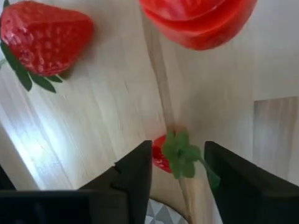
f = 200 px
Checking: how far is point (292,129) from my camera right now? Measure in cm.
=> 10.7
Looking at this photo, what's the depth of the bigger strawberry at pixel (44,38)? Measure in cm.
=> 8.4
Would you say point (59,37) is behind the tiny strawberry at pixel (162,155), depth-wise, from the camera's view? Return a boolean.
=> false
